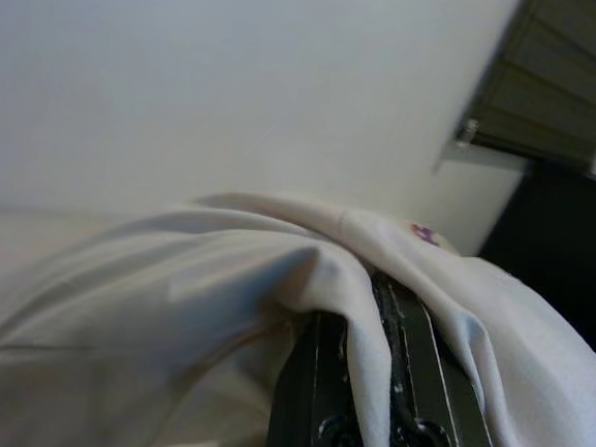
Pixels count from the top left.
Between the spot at (155, 232) and the spot at (330, 346), the one lying at greater depth is the spot at (155, 232).
The camera is separated from the spot at (385, 349) by 68 mm.
The distance between the camera and the spot at (119, 254) comes out to 112 mm.
Measured in 3D, the distance from the spot at (330, 346) to the spot at (149, 404) is 54 mm.
